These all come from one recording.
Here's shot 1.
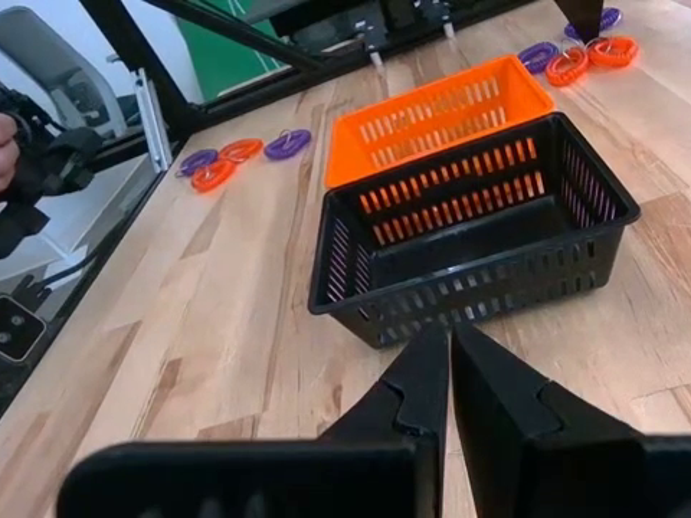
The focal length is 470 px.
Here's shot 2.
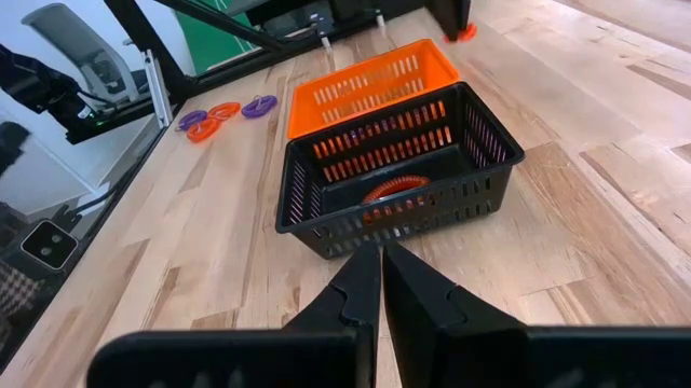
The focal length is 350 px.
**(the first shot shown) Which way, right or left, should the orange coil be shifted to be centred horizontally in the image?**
left

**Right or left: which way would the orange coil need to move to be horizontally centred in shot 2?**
right

